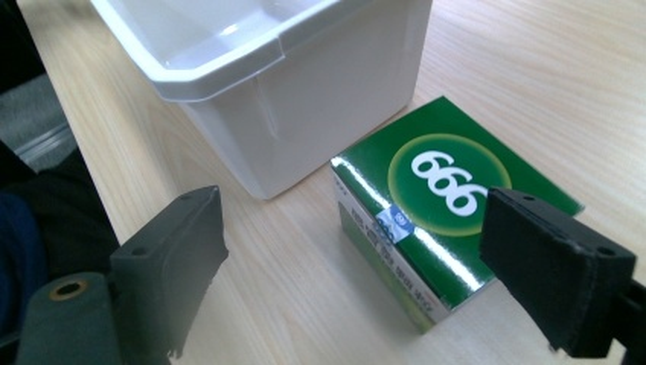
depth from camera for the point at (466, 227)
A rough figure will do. about 14 centimetres
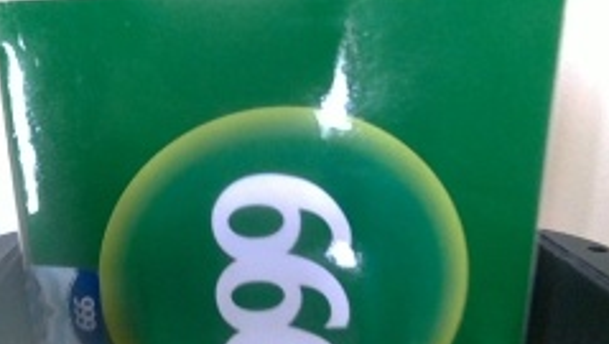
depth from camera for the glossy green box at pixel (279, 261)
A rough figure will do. about 7 centimetres
